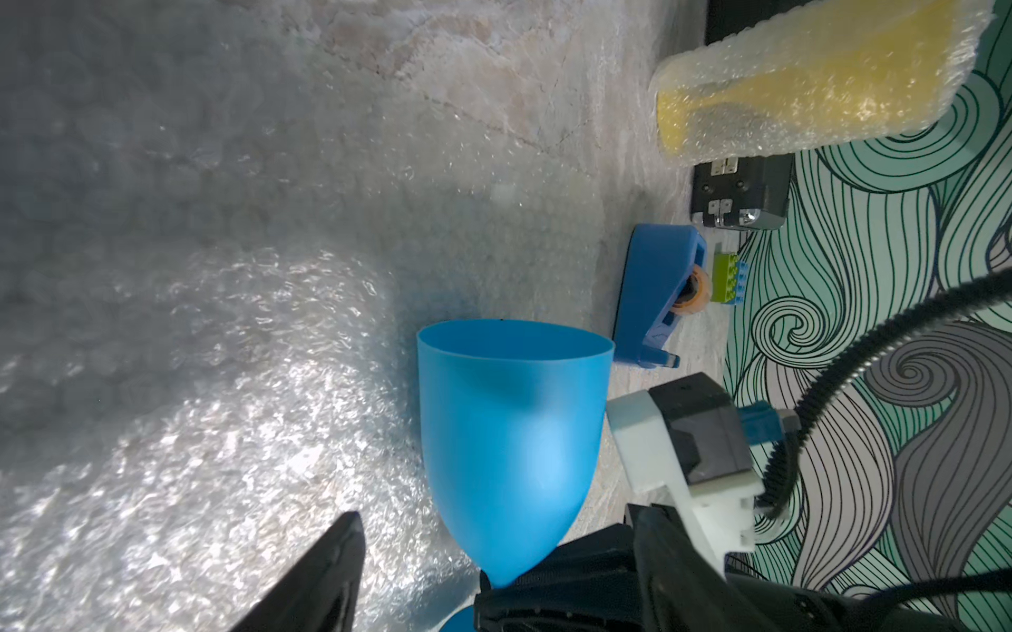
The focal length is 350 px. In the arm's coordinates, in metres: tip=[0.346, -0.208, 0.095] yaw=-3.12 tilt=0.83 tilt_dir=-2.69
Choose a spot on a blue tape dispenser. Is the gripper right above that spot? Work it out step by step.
Blue tape dispenser: at (657, 290)
Going straight down, the gripper lands at: (362, 423)
Error right in the image ≈ 0.228 m
Error up in the image ≈ 0.044 m
Image right, in the arm's axes = (cos(yaw), sin(yaw)) = (cos(-3.12), sin(-3.12)) = (-1.000, -0.022)
Image up, in the arm's axes = (-sin(yaw), cos(yaw)) = (0.022, -1.000)
Move = error right × image right + error up × image up = 0.228 × (-1.000, -0.022) + 0.044 × (0.022, -1.000) = (-0.227, -0.049) m
Goal = tip + move = (0.346, -0.208) + (-0.227, -0.049) = (0.119, -0.257) m
Distance to move = √((-0.227)² + (-0.049)²) = 0.232 m
Lined up (within 0.02 m)? 0.232 ≥ 0.02, so no
